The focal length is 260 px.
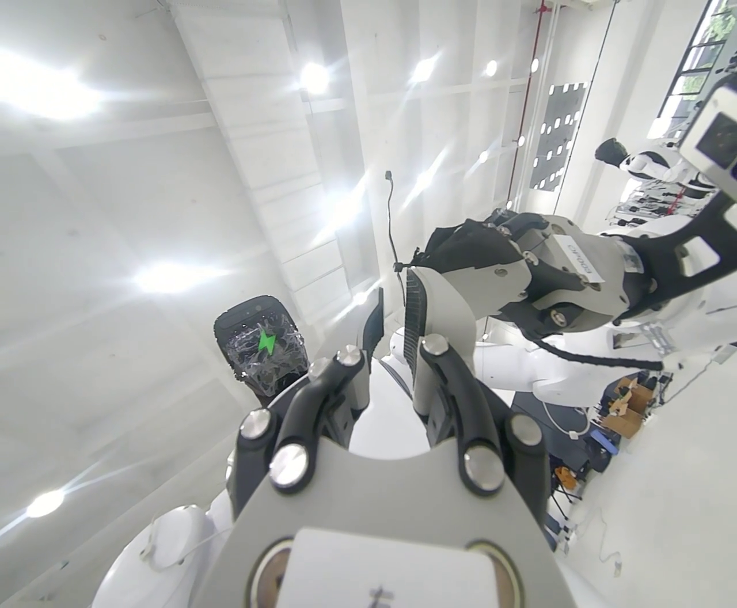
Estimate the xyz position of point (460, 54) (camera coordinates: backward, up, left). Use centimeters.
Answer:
(-510.1, 455.8, -138.9)

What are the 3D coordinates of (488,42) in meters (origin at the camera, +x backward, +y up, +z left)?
(-5.348, 5.028, -2.031)

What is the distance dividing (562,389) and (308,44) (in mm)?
5344

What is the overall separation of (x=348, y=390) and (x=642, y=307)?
7.90 inches

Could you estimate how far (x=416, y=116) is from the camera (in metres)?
5.02

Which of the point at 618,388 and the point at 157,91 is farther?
the point at 618,388

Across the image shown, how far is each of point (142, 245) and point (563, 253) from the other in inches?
196.68

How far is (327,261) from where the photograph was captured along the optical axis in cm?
505.3

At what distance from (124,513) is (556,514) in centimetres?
736.0

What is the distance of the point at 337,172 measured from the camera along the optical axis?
4.59 m

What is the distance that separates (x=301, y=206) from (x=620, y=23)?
24.108 feet

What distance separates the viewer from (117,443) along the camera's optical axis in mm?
4029

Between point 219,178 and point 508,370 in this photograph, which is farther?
point 219,178

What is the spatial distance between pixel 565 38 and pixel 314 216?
717.8 centimetres

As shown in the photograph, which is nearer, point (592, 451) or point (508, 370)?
point (508, 370)

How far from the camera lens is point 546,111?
22.211 feet

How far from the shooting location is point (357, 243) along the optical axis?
5.44m

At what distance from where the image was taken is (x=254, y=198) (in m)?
3.98

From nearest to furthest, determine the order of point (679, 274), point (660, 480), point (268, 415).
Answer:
point (268, 415), point (679, 274), point (660, 480)

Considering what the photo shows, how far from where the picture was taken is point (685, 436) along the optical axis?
2.26m

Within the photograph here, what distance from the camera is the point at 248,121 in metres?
3.61

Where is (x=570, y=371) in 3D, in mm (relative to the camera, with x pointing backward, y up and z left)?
(-436, -147, -306)

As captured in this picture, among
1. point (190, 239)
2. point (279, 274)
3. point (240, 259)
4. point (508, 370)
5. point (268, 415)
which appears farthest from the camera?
point (279, 274)
